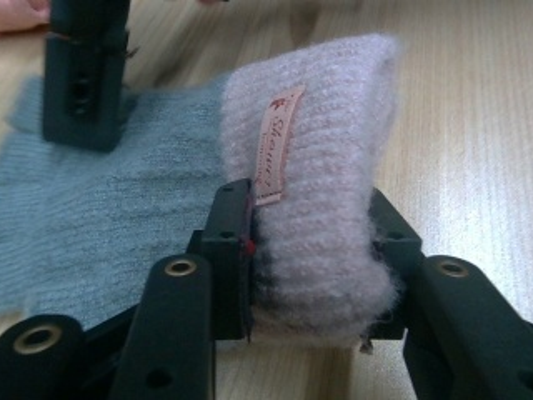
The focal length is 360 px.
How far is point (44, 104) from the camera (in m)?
0.126
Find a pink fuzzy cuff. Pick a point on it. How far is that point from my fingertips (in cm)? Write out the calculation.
Where the fingertips would meet: at (292, 224), depth ≈ 11.4 cm
Pink fuzzy cuff: at (327, 290), depth ≈ 7.6 cm
Forward = object depth - fingertip depth = 7.6 - 11.4 = -3.8 cm
Right of the fingertips ≈ 0.4 cm
Down from the fingertips ≈ 1.2 cm
Distance = √(forward² + right² + down²) = √((-3.8)² + 0.4² + 1.2²) = 4.0 cm
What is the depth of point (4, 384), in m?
0.047
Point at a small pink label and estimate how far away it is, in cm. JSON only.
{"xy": [280, 112], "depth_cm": 9.6}
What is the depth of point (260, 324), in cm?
8.7
